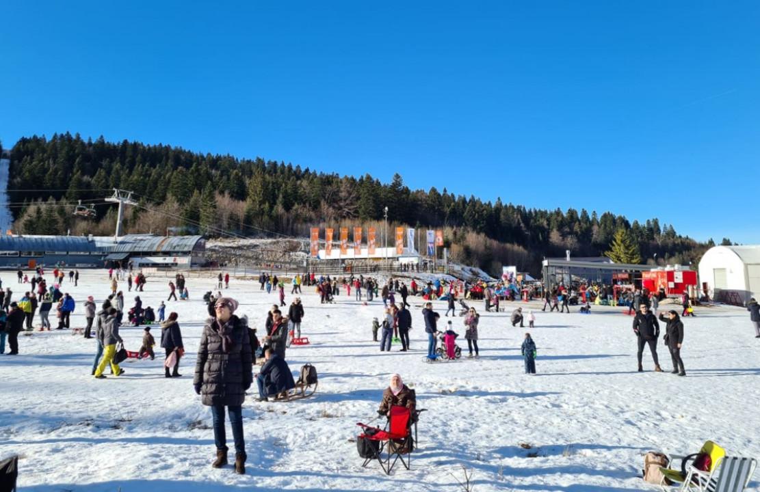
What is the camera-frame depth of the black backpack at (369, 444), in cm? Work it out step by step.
Opposite edges: (368, 427), (368, 459)
True span across the line of sight ≈ 34.7 cm
Apparent span = 459 − 427 = 32 px
Focal length ≈ 440 px
Depth = focal length × true span ÷ apparent span = 440 × 34.7 ÷ 32 = 477.1 cm
